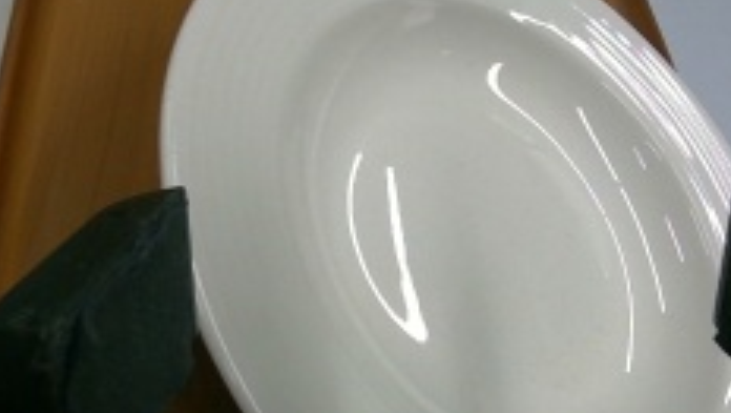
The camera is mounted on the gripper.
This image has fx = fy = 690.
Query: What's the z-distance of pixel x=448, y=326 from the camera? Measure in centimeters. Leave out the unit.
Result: 19.2
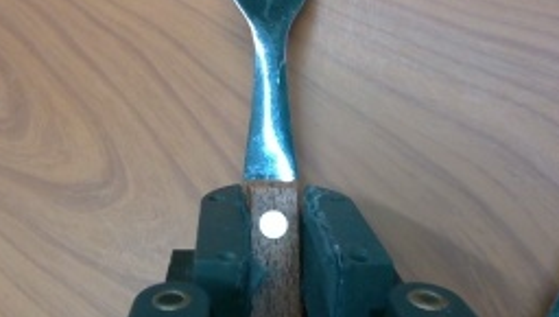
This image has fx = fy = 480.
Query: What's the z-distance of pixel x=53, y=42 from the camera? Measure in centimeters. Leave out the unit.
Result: 15.8
